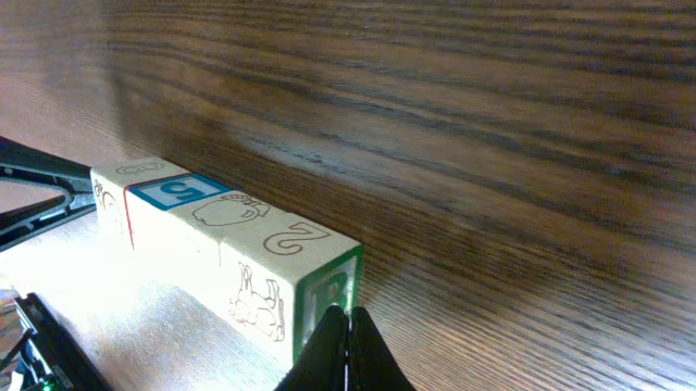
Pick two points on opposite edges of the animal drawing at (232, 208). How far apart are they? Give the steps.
Actual size: about 2.5 cm
Edge pixels: (192, 214), (267, 204)
Size in pixels = sqrt((267 - 192)^2 + (214 - 204)^2) = 76 px
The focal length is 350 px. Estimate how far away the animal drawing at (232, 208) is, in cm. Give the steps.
Depth = focal length * actual size / size in pixels = 350 * 2.5 / 76 = 11.5 cm
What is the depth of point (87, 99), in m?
0.212
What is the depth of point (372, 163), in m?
0.100
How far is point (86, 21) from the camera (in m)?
0.187
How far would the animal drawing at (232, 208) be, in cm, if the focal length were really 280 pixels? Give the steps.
Depth = focal length * actual size / size in pixels = 280 * 2.5 / 76 = 9.2 cm
